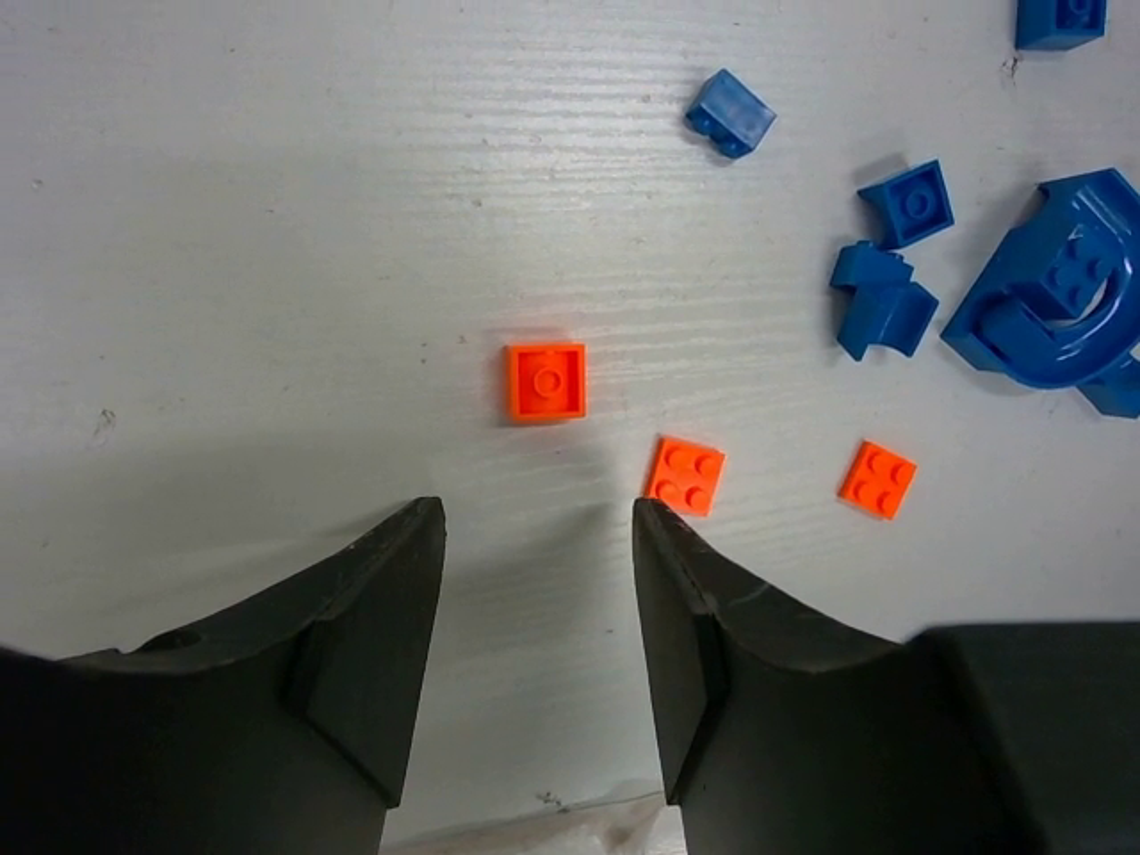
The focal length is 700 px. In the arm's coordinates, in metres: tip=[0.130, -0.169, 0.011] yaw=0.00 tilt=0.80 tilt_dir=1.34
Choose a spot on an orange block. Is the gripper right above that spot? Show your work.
Orange block: at (880, 476)
Where the gripper would land: (539, 504)
Error right in the image ≈ 0.089 m
Error up in the image ≈ 0.002 m
Image right, in the arm's axes = (cos(yaw), sin(yaw)) = (cos(0.00), sin(0.00)) = (1.000, 0.000)
Image up, in the arm's axes = (-sin(yaw), cos(yaw)) = (0.000, 1.000)
Move = error right × image right + error up × image up = 0.089 × (1.000, 0.000) + 0.002 × (0.000, 1.000) = (0.089, 0.002) m
Goal = tip + move = (0.130, -0.169) + (0.089, 0.002) = (0.219, -0.167) m
Distance to move = √(0.089² + 0.002²) = 0.089 m
Lined up (within 0.02 m)? 0.089 ≥ 0.02, so no
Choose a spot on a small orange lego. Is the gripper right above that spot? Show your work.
Small orange lego: at (544, 373)
Where the gripper would land: (539, 504)
Error right in the image ≈ 0.001 m
Error up in the image ≈ 0.029 m
Image right, in the arm's axes = (cos(yaw), sin(yaw)) = (cos(0.00), sin(0.00)) = (1.000, 0.000)
Image up, in the arm's axes = (-sin(yaw), cos(yaw)) = (0.000, 1.000)
Move = error right × image right + error up × image up = 0.001 × (1.000, 0.000) + 0.029 × (0.000, 1.000) = (0.001, 0.029) m
Goal = tip + move = (0.130, -0.169) + (0.001, 0.029) = (0.131, -0.140) m
Distance to move = √(0.001² + 0.029²) = 0.029 m
Lined up (within 0.02 m)? 0.029 ≥ 0.02, so no
